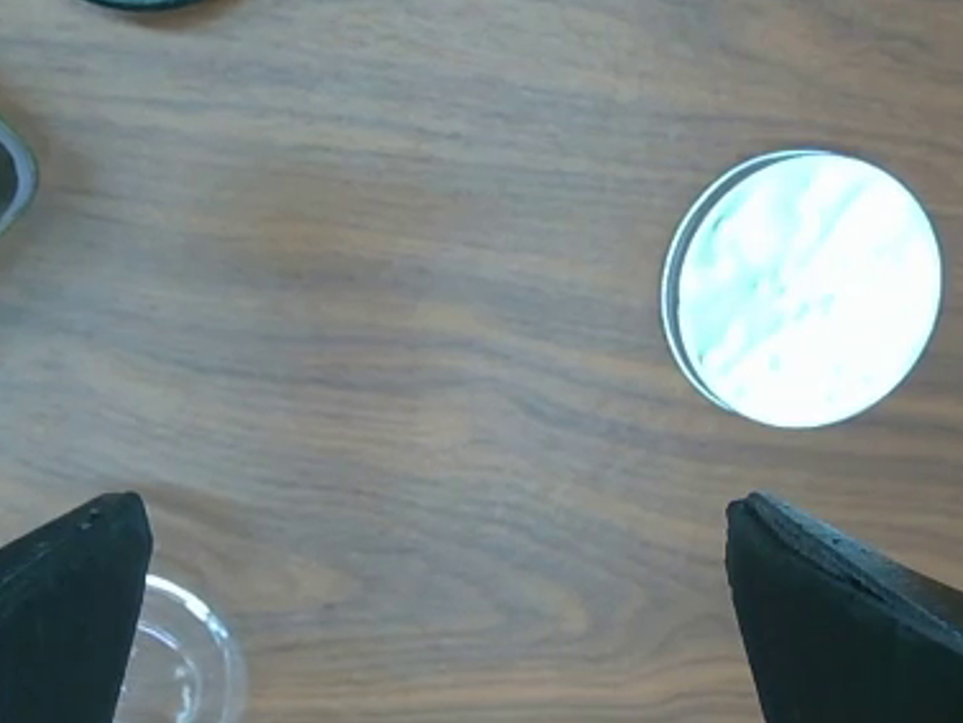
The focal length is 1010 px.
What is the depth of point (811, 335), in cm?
31.2
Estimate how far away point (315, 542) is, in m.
0.32
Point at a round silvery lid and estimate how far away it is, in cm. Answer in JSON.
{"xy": [805, 266], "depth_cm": 30.6}
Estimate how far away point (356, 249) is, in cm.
30.3
